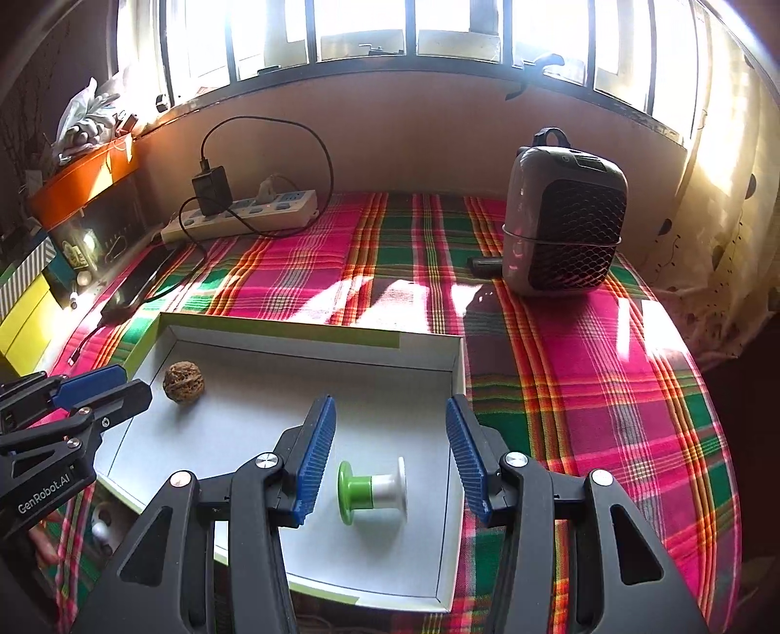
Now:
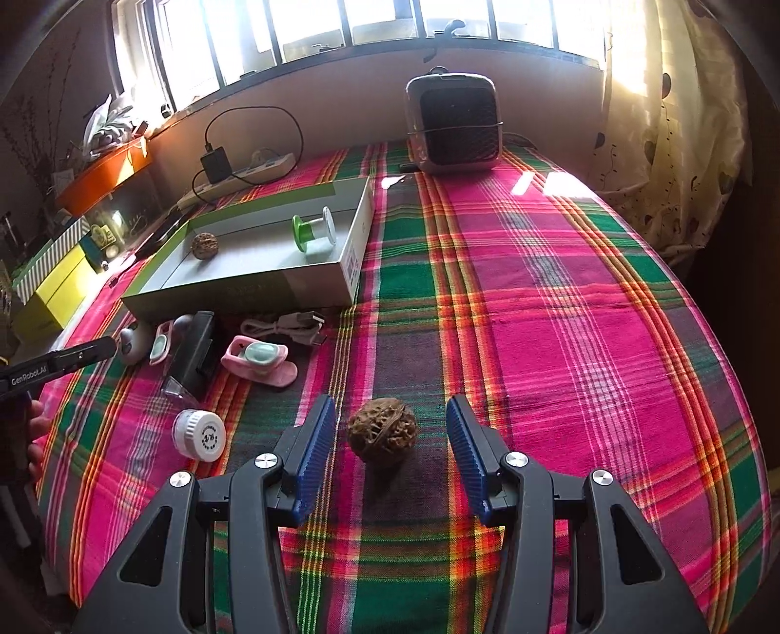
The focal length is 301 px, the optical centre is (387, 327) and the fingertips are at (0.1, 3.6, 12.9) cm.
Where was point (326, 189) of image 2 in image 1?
[385, 336]
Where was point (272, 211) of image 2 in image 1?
[289, 338]
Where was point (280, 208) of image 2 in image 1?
[301, 339]
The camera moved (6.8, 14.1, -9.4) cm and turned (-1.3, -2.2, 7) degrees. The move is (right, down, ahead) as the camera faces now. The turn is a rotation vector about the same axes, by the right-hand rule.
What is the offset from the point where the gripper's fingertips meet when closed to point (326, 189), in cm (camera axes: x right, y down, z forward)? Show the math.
Match in image 1: (385, 336)
Lens distortion: too large to triangulate
Depth by eye ≈ 27.6 cm
Right of the camera ≈ -6.2 cm
Down from the camera ≈ -13.9 cm
Offset = (right, down, depth) − fingertips = (-6.2, -13.9, 27.6) − (0.1, 3.6, 12.9) = (-6.3, -17.5, 14.7) cm
Between the fingers? no
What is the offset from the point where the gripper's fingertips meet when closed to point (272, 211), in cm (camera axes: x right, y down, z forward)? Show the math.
Match in image 1: (289, 338)
Lens distortion: too large to triangulate
Depth by eye ≈ 29.6 cm
Right of the camera ≈ -12.7 cm
Down from the camera ≈ -12.7 cm
Offset = (right, down, depth) − fingertips = (-12.7, -12.7, 29.6) − (0.1, 3.6, 12.9) = (-12.8, -16.3, 16.7) cm
Between the fingers? no
